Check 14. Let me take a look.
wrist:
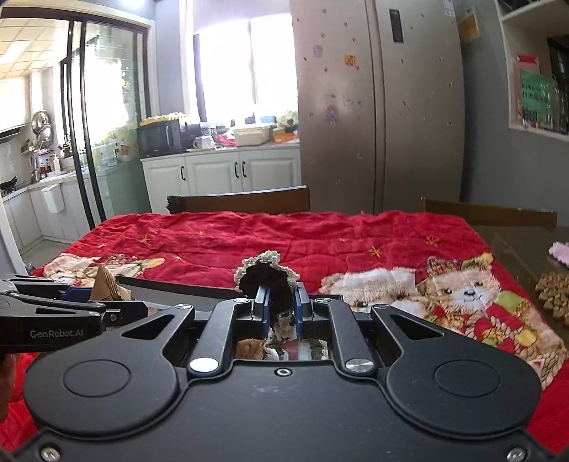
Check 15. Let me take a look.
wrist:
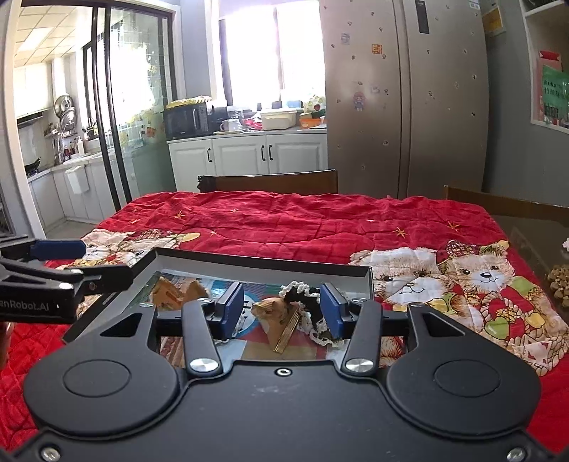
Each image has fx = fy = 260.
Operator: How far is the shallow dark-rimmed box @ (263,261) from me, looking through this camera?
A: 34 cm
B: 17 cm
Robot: A
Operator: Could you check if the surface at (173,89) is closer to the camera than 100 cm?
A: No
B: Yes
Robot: A
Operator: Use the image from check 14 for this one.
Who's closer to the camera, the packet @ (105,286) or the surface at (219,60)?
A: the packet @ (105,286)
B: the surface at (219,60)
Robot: A
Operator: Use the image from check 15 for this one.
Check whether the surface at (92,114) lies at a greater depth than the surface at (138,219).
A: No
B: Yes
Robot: B
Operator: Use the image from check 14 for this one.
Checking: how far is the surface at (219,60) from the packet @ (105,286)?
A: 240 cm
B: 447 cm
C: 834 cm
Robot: A
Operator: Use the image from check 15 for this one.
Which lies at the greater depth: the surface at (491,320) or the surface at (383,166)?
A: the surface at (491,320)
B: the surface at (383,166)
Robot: B
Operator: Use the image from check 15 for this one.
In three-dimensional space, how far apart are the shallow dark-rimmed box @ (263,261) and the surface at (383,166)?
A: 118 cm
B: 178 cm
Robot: A
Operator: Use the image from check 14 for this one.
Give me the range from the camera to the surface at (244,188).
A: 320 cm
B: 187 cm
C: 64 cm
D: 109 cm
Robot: B
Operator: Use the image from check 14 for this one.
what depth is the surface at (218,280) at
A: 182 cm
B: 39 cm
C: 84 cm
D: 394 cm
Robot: B
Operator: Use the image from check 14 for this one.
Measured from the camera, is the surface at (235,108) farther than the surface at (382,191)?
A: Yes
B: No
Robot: A
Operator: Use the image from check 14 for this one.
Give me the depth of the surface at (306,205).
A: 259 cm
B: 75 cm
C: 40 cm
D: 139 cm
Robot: B
